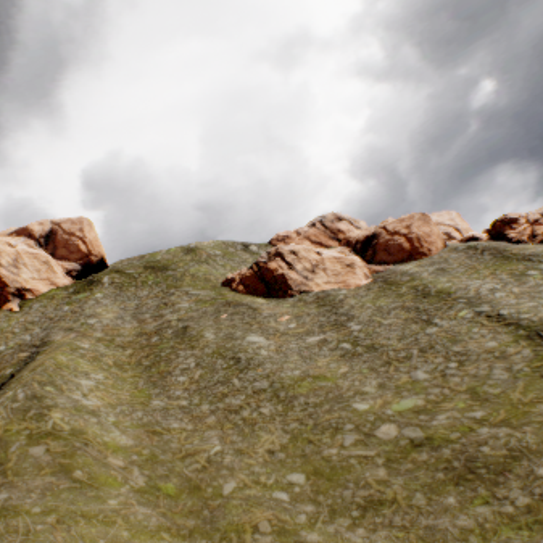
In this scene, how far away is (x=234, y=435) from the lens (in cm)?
3019

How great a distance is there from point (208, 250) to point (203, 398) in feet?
149

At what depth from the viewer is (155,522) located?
22.5m

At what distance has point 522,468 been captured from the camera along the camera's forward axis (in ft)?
72.0

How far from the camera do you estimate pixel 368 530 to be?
20.8 m

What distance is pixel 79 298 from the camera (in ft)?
211

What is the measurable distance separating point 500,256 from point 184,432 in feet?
111

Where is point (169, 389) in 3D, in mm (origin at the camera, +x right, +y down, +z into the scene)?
(-7674, 8981, 37534)

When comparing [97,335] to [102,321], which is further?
[102,321]

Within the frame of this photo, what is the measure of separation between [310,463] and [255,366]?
12.6 metres

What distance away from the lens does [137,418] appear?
32.8 meters

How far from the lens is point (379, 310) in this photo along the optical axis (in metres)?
45.0

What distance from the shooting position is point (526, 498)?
20.2 metres

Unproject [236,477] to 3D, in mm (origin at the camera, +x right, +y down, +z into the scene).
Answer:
(-1894, 10905, 25957)

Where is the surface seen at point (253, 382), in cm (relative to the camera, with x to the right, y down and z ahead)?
(-133, 807, 3597)

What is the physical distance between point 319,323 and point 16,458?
27.3 metres

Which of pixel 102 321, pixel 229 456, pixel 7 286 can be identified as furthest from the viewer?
pixel 7 286

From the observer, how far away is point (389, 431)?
90.0ft

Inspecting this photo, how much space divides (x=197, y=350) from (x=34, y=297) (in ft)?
113

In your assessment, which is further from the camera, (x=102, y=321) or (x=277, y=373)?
(x=102, y=321)

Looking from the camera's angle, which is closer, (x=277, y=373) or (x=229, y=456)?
(x=229, y=456)

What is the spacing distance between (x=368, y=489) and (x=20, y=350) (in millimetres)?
41422

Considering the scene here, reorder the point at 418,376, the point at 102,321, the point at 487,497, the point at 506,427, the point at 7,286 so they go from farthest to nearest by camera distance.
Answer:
the point at 7,286 → the point at 102,321 → the point at 418,376 → the point at 506,427 → the point at 487,497
